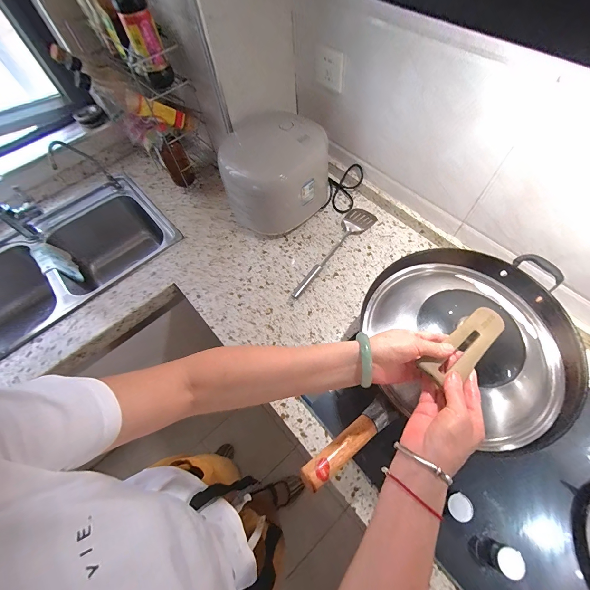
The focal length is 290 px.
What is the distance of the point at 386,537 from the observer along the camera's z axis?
27.5cm

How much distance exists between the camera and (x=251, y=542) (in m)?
0.459

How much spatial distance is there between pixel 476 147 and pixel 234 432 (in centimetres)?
131.6

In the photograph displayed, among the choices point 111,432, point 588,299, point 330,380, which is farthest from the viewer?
point 588,299

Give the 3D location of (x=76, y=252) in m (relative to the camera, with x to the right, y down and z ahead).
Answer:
(-0.718, -0.141, 0.948)

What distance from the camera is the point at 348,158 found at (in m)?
0.840

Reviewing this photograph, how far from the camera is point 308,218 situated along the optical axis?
0.827 metres

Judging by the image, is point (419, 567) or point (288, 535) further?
point (288, 535)

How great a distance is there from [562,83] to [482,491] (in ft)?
2.180

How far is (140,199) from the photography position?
914 mm

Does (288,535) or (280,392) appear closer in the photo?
(280,392)

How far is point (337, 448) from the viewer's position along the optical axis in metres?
0.386

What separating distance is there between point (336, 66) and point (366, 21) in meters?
0.127

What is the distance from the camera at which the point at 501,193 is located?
0.572 metres

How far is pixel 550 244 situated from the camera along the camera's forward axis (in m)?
0.556

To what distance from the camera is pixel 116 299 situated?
29.35 inches

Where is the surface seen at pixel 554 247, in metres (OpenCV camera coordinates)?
(0.497, -0.091, 0.553)

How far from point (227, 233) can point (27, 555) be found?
745 mm

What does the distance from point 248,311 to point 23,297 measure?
0.898 meters

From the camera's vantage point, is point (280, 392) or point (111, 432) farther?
point (280, 392)

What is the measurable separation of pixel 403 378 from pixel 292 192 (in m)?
0.508

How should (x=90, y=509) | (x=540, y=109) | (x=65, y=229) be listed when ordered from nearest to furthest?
(x=90, y=509) < (x=540, y=109) < (x=65, y=229)

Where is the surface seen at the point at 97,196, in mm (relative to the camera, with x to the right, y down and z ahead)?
(-630, -313, 921)
